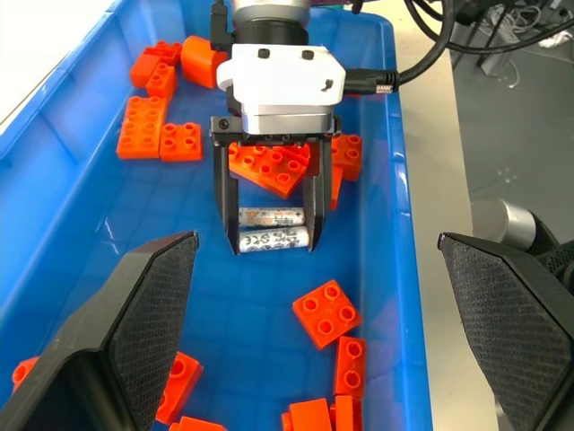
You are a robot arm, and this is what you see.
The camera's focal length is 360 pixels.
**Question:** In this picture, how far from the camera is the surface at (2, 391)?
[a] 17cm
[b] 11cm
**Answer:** a

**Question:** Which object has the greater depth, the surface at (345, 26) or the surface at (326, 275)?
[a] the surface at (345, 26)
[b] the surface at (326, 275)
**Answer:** a

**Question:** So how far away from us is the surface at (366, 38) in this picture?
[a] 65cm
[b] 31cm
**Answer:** b

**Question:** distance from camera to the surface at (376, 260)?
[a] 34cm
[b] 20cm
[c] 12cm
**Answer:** b

